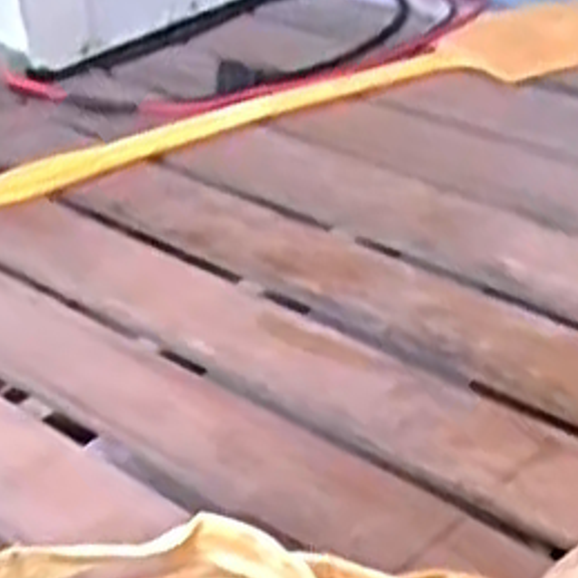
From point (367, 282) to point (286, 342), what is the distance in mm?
61

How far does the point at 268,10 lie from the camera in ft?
3.623

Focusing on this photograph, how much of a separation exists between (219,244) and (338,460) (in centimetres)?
22.4

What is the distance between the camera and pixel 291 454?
24.43 inches

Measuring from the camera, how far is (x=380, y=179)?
0.863 meters

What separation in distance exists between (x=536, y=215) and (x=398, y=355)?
15.7 cm

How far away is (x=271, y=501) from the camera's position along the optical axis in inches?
24.01

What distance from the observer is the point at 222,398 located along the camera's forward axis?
0.661 meters

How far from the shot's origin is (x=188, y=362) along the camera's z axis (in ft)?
2.344

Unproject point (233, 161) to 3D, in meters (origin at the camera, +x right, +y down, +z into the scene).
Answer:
(-0.035, -0.079, 0.887)

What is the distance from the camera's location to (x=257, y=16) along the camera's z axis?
1.101 m

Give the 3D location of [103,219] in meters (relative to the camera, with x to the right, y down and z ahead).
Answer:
(-0.110, -0.041, 0.843)

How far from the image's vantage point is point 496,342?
2.293 feet

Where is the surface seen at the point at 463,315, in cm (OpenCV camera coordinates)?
(8.9, 1.4, 72.1)

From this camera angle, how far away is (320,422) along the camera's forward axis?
26.01 inches
